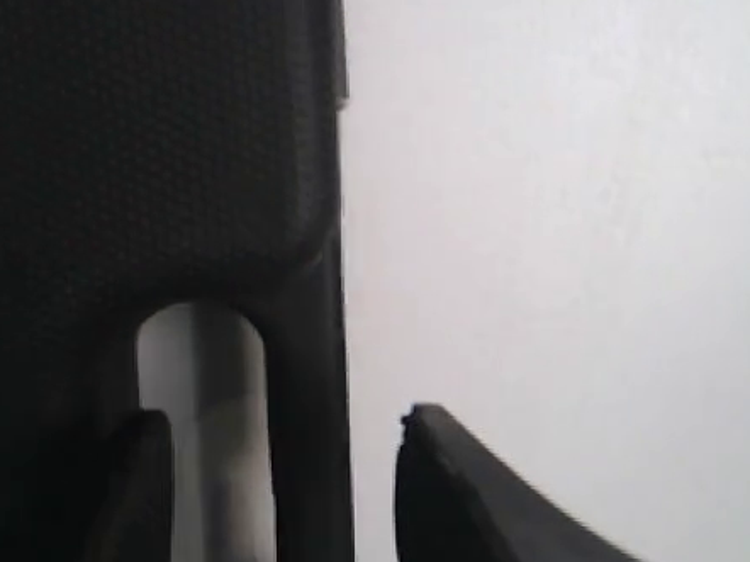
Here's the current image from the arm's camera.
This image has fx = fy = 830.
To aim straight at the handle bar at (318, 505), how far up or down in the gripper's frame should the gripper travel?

0.5 cm down

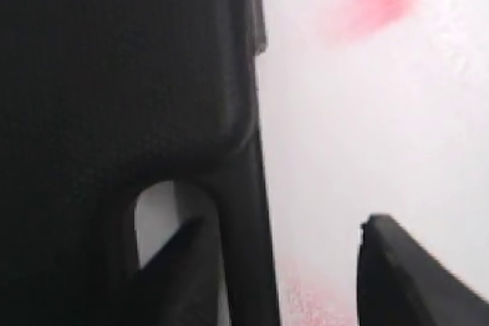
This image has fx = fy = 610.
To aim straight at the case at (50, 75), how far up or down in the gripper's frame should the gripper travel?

3.5 cm up

